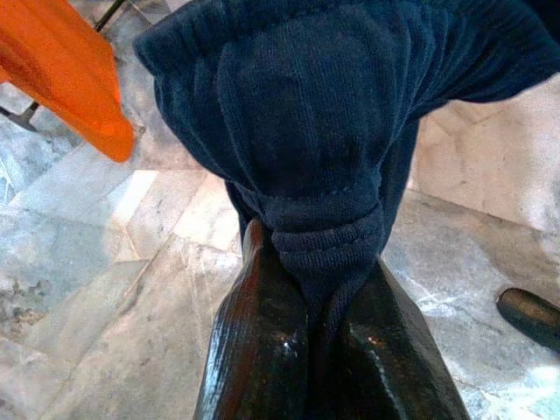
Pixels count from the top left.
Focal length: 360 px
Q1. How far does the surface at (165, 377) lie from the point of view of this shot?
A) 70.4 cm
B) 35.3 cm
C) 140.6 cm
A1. A)

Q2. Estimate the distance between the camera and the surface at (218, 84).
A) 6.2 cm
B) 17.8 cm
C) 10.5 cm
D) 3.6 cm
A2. A)

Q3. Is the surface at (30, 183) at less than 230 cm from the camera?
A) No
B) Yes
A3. B)

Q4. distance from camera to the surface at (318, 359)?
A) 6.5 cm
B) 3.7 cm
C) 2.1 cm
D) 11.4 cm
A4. A)

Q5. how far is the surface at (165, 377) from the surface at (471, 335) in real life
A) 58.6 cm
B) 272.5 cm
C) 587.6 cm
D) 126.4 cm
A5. A)

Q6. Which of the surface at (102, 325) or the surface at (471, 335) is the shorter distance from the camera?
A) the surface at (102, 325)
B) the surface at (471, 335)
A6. B)

